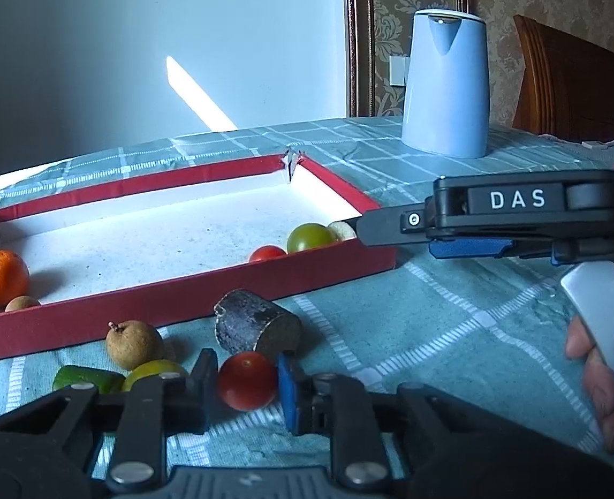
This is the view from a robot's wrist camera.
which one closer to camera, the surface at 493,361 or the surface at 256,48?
The surface at 493,361.
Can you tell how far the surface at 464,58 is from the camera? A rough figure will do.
Roughly 0.52 m.
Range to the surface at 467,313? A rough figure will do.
Looks like 0.24 m.
